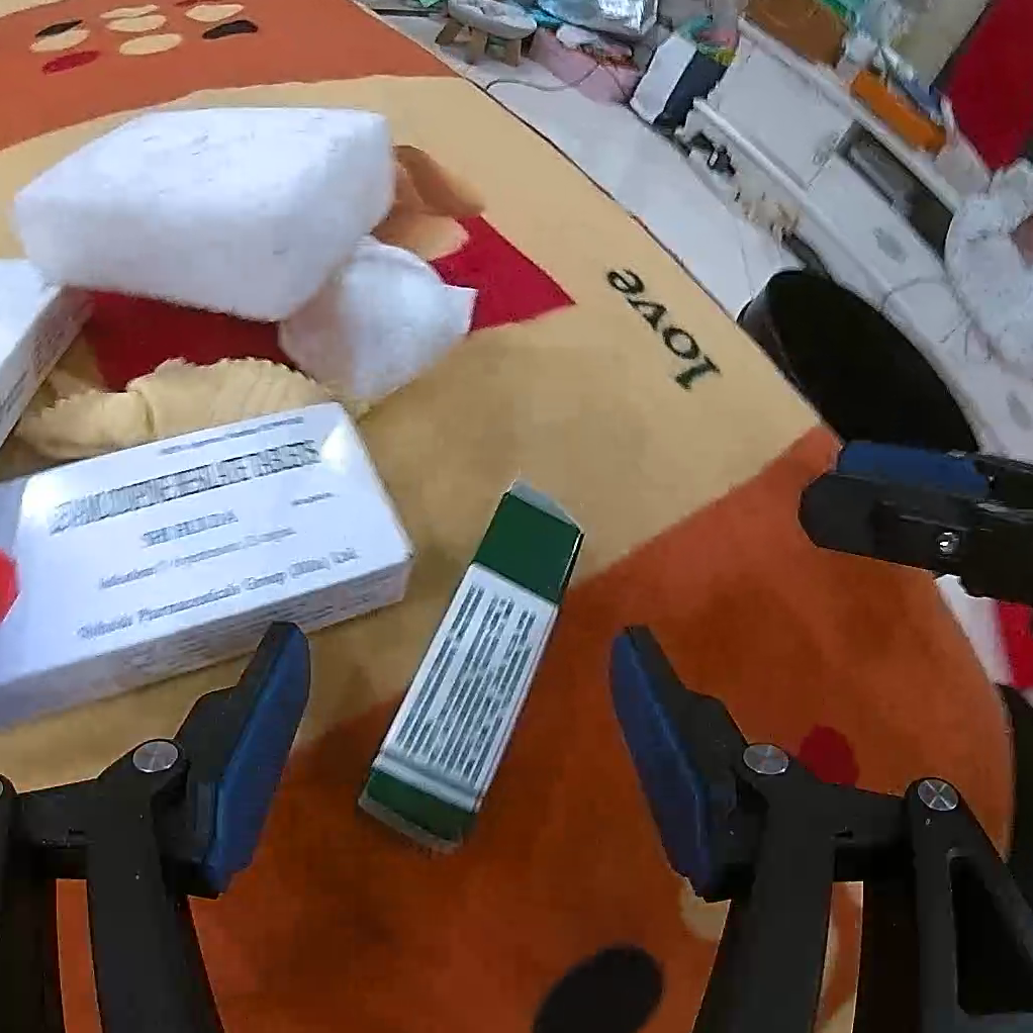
Since the black trash bin at (868, 382) won't move, the white barcode box at (442, 752) must go to the right in the image to meet it.
Along the camera's depth axis, the black trash bin at (868, 382) relative to the white barcode box at (442, 752) is farther.
Toward the black trash bin at (868, 382), the white barcode box at (442, 752) must move in the image in this vertical direction: up.
